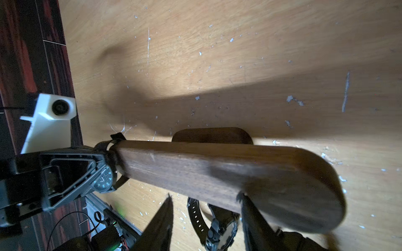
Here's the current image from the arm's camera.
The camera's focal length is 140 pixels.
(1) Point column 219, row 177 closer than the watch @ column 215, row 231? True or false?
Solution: true
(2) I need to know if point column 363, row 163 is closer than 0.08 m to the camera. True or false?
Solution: false
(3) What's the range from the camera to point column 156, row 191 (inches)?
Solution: It's roughly 11.9 in from the lens.
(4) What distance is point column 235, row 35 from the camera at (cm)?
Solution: About 16.5 cm from the camera.
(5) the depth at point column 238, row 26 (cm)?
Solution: Depth: 16.2 cm.
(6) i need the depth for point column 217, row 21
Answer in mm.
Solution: Depth: 175 mm.
